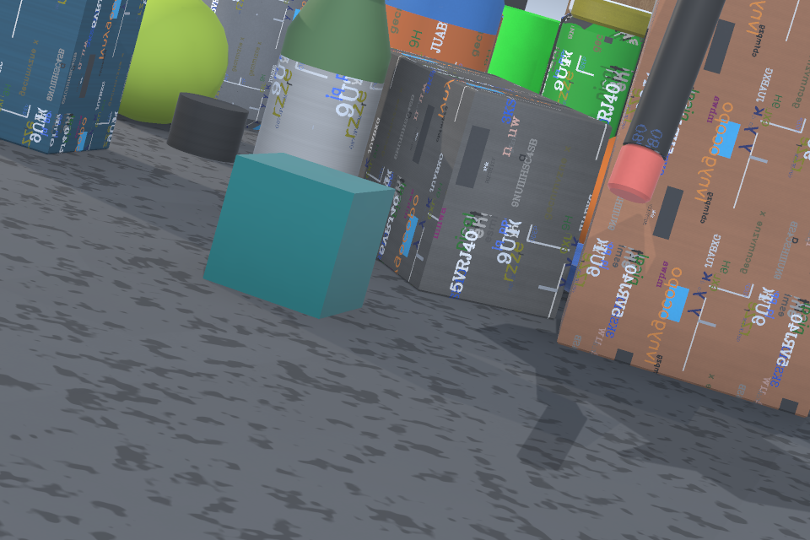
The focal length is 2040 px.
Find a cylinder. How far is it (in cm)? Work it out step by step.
Position in the image: (207, 127)
Edge pixels: (173, 118), (242, 137)
Span in the image = sqrt((242 - 173)**2 + (137 - 118)**2) = 72 px
Actual span ~ 3.4 cm
Distance from the camera = focal length * actual span / span in the image = 2040 * 3.4 / 72 = 96.3 cm
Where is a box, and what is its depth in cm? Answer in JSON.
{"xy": [481, 184], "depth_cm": 78.3}
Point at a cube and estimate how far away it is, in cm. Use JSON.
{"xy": [298, 234], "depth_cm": 67.9}
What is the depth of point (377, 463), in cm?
51.9
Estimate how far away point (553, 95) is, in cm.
125.5
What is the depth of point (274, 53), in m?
1.143
